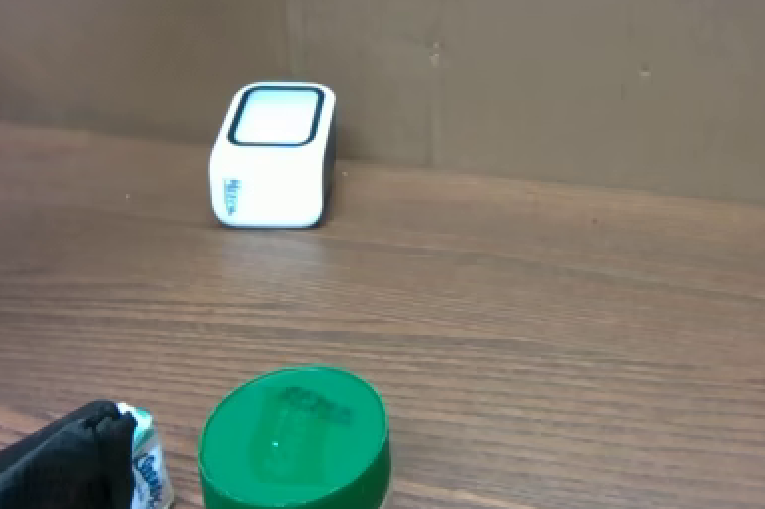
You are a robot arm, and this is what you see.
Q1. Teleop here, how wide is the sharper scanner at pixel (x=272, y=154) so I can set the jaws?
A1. That'd be about 9.5 cm.

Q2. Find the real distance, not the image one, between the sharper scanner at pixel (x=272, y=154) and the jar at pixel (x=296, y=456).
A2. It's about 33.8 cm.

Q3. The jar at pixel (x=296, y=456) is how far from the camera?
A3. Somewhere near 21.2 cm.

